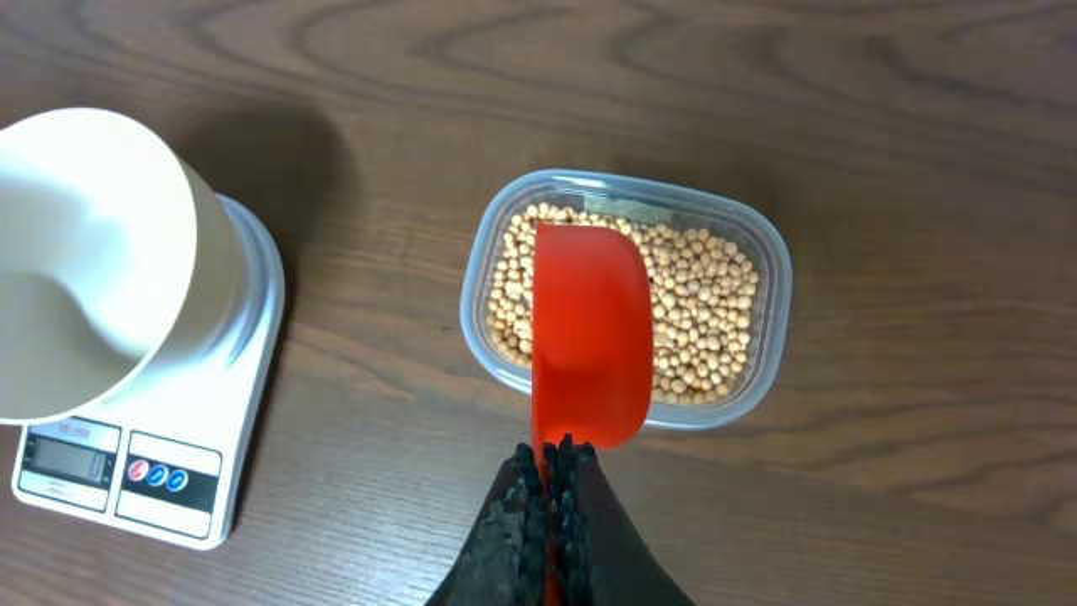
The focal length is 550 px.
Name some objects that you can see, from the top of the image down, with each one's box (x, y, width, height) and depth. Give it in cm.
- white bowl: [0, 108, 246, 316], 34.3 cm
- clear plastic container: [459, 170, 334, 259], 28.8 cm
- white kitchen scale: [12, 195, 272, 355], 34.0 cm

